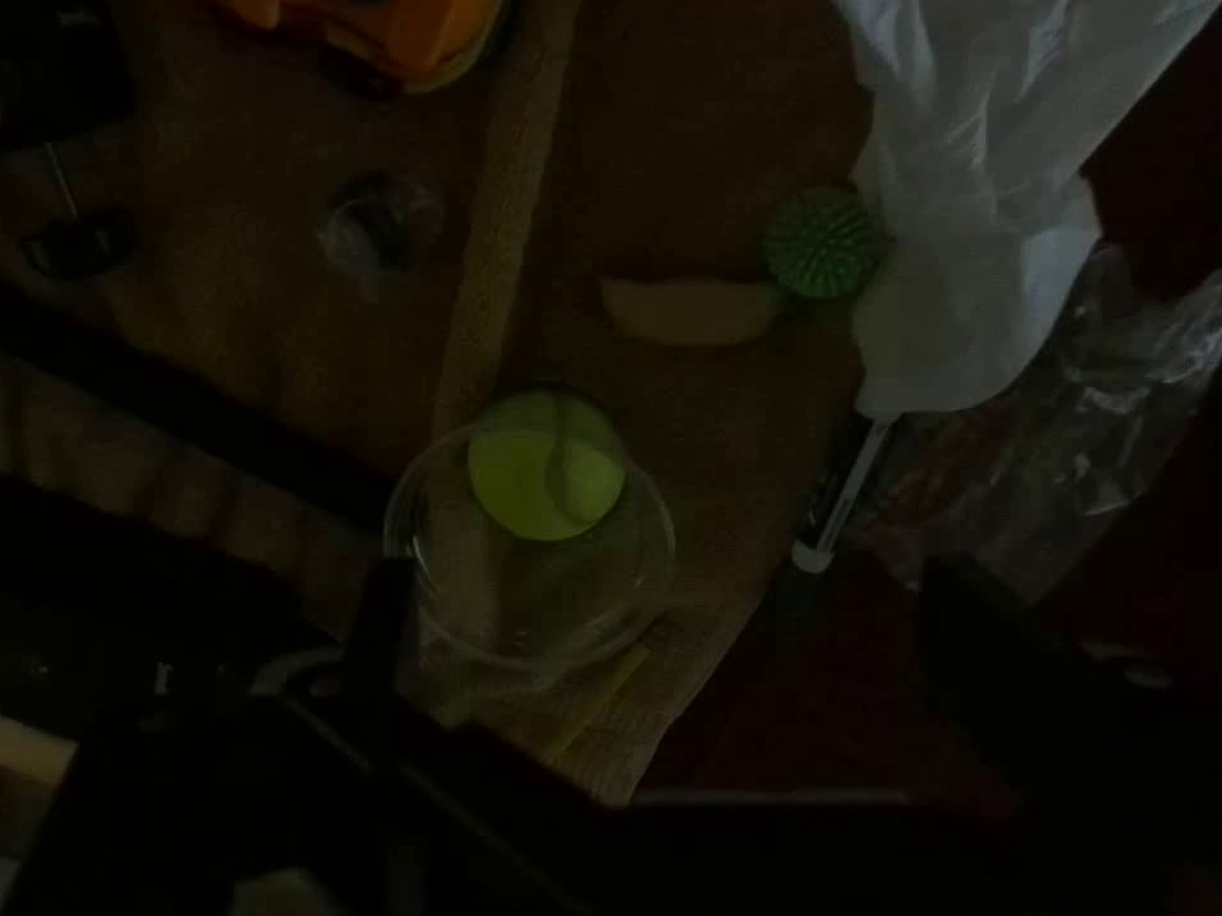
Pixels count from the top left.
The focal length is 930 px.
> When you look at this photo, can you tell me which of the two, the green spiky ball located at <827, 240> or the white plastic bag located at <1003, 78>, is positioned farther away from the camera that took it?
The green spiky ball sits farther back.
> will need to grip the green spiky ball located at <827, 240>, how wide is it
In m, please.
My estimate is 0.038 metres.
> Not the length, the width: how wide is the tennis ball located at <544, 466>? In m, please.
It measures about 0.058 metres.
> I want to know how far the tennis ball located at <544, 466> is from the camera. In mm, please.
Close to 343 millimetres.
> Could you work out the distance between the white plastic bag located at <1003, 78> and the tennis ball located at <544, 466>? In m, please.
It comes to 0.187 metres.
